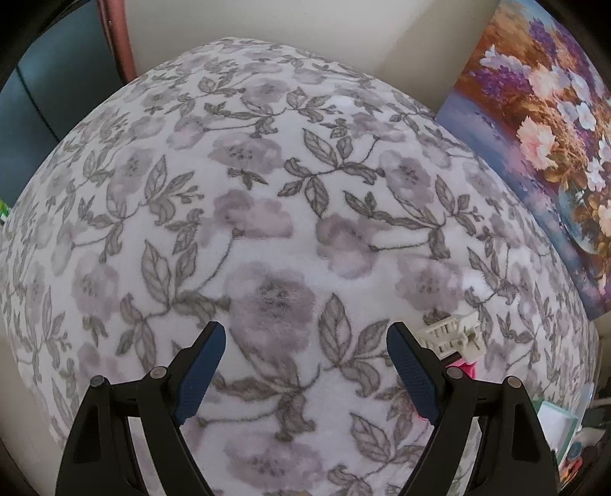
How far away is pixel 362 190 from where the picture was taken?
0.677ft

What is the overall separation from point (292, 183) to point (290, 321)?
0.119 m

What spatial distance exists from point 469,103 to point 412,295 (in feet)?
0.985

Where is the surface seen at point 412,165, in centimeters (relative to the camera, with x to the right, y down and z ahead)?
(12.1, -10.8, 22.7)

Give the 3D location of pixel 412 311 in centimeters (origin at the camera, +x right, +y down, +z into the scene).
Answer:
(8.9, 4.0, 17.4)

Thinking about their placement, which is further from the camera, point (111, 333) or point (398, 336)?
point (111, 333)

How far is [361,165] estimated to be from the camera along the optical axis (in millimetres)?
217

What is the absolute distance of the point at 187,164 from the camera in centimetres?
19.7

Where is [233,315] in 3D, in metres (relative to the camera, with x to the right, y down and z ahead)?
(-0.050, 0.038, 0.159)

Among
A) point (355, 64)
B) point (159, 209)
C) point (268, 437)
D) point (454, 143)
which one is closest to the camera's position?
point (268, 437)

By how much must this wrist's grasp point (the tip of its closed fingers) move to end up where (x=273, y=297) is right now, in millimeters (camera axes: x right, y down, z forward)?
(-22, -10, 36)

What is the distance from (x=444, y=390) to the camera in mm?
61

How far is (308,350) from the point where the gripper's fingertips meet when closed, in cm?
3.8

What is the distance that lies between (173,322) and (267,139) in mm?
193

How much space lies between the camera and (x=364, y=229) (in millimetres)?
192

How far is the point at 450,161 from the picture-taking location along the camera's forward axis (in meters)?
0.242

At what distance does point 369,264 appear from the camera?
176mm

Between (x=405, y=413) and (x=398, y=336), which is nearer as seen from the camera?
(x=398, y=336)

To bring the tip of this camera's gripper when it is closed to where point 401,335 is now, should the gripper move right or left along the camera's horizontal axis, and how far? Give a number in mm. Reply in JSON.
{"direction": "right", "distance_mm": 44}

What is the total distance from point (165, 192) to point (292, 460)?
0.251 meters

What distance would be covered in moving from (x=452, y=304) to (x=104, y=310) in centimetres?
30.7

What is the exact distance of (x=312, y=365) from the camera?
0.505 feet

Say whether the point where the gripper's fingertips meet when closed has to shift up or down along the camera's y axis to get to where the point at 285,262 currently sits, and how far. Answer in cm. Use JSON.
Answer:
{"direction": "up", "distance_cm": 3.5}

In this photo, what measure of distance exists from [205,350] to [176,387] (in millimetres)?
25

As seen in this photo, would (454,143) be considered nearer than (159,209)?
No

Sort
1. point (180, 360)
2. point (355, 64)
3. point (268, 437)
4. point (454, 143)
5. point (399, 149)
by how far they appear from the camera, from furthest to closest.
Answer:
point (355, 64) → point (454, 143) → point (399, 149) → point (268, 437) → point (180, 360)

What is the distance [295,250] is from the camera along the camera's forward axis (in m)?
0.178
